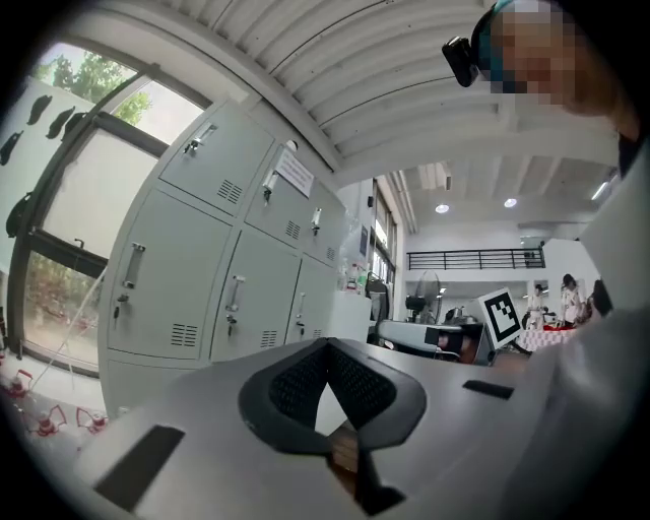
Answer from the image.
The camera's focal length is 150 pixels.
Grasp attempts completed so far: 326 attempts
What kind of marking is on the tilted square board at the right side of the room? It has a black and white blocky pattern, like a printed tracking marker.
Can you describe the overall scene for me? This is a wide fisheye view of a bright indoor room with a high white ceiling, seen from just behind a dark two-fingered gripper. Grey metal cabinets stand on the left beside large windows, and a person with a blurred face leans in at the top right. Farther back there are a fan, a black railing and various items around the room.
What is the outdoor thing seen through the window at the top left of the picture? Green tree leaves.
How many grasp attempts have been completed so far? 326 grasp attempts have been completed so far.
I wonder if the spot at pixel (428, 169) is further away from the camera than the spot at pixel (212, 280). yes
